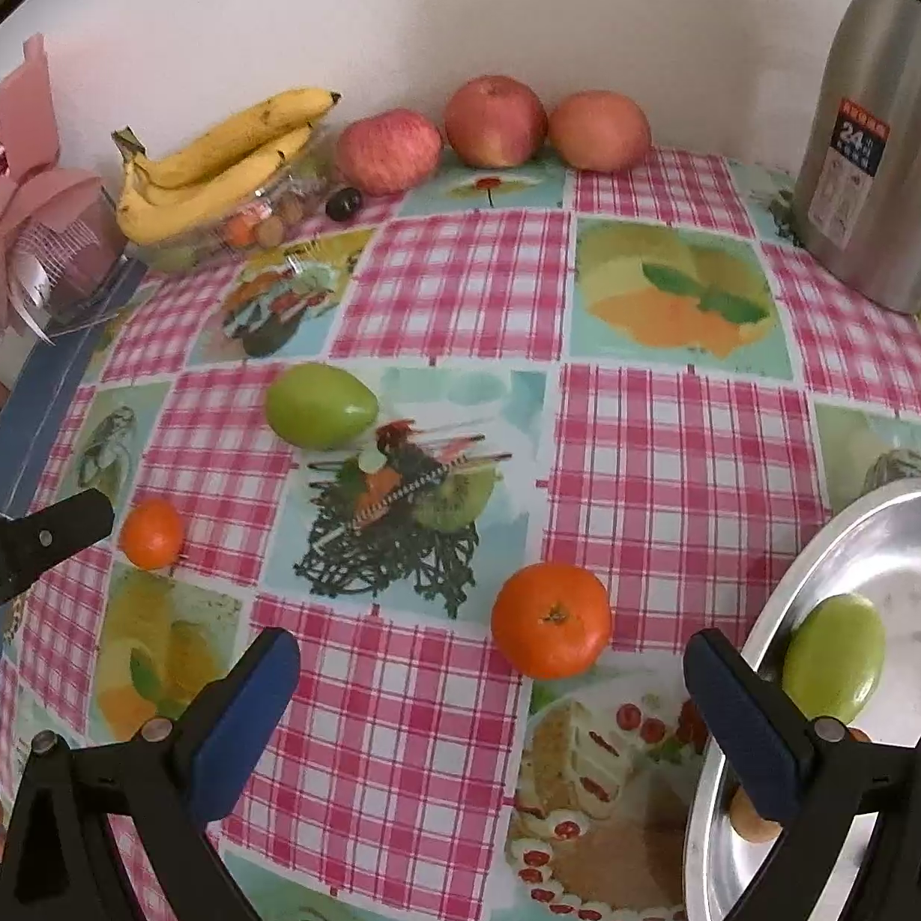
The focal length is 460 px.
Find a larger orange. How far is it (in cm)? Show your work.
Position in the image: (551, 620)
Endpoints: (491, 620), (610, 620)
Size in the image = 610 − 491 = 119 px
True size ≈ 3.7 cm
Depth = focal length × true size / size in the image = 460 × 3.7 / 119 = 14.3 cm
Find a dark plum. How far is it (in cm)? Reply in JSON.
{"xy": [345, 204], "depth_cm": 26.7}
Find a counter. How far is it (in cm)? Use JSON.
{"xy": [462, 286], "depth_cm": 22.7}
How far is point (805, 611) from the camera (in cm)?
13.5
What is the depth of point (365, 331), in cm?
22.9
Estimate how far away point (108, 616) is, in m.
0.19
